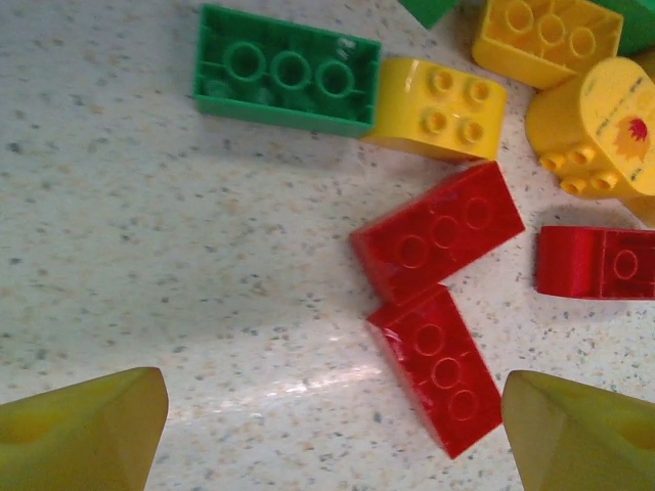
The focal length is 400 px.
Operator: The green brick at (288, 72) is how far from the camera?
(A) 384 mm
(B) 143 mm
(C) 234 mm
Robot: (B) 143 mm
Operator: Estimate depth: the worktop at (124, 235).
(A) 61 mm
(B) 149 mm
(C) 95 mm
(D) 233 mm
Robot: (B) 149 mm
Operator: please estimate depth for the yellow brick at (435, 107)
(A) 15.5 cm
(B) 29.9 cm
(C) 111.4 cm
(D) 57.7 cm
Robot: (A) 15.5 cm
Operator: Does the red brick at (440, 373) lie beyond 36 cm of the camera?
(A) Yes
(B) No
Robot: (B) No
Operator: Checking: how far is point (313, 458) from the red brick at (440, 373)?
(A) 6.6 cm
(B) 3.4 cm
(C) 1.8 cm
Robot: (A) 6.6 cm
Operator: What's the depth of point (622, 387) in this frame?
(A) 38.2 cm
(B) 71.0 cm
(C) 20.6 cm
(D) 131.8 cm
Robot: (C) 20.6 cm
